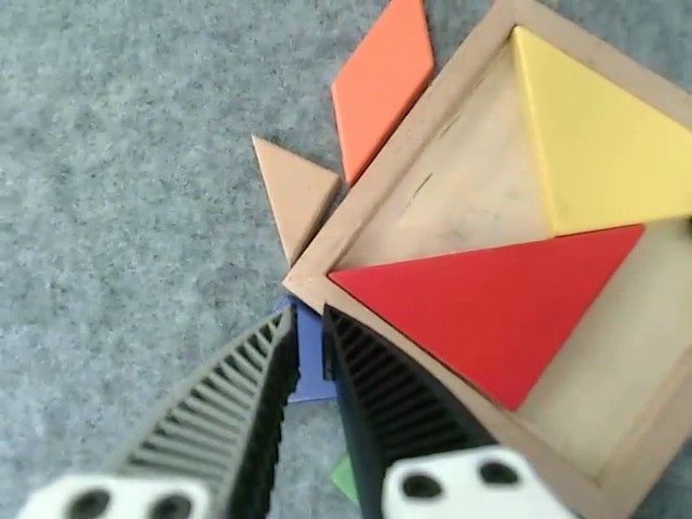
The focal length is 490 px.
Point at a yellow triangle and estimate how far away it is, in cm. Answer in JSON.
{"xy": [613, 159], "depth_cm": 15.3}
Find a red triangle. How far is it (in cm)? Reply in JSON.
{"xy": [493, 313], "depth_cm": 15.0}
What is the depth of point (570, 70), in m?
0.160
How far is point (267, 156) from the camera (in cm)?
16.5
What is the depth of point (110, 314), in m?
0.175
